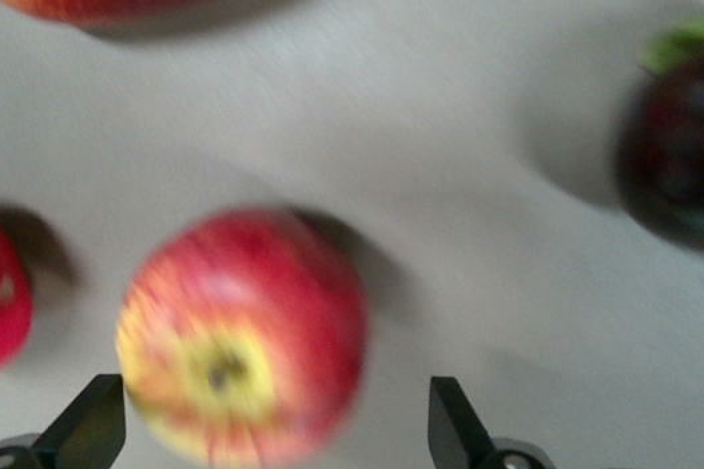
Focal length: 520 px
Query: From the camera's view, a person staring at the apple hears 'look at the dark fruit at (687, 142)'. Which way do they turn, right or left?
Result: right
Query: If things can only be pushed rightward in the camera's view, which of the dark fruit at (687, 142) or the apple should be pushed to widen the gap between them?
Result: the dark fruit
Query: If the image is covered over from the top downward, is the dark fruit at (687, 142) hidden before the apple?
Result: yes
